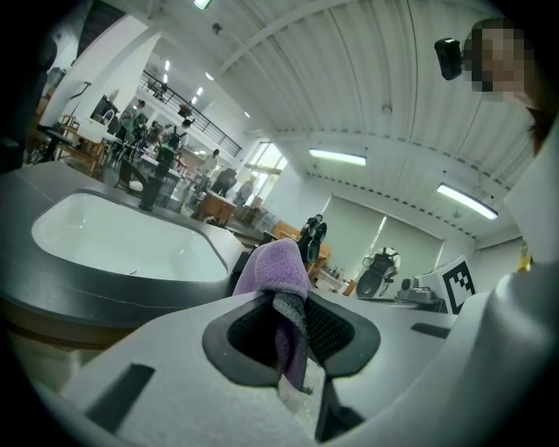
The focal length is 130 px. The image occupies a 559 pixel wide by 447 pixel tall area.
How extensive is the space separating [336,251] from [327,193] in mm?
1857

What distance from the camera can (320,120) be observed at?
2082 mm

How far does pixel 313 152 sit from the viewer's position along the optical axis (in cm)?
258.8

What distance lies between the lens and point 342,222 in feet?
12.554

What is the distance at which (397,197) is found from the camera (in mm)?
2818

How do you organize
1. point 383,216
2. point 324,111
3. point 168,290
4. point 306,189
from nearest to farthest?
point 168,290 < point 324,111 < point 383,216 < point 306,189

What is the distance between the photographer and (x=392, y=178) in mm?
2357

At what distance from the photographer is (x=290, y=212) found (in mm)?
4483

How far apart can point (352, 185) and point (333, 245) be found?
76.67 inches

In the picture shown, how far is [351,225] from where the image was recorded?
3.685 metres

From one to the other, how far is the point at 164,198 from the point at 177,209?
1.078 feet

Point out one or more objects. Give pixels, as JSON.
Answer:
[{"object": "purple cloth", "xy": [280, 268]}]

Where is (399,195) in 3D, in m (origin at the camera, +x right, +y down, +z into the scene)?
(2.917, -0.729, 2.670)

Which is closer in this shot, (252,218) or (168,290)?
(168,290)

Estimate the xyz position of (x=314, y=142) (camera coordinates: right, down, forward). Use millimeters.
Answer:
(723, -1894, 2755)

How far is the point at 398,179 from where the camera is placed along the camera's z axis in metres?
2.249

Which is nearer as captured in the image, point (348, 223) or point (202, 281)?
point (202, 281)

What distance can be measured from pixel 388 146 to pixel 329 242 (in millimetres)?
2904
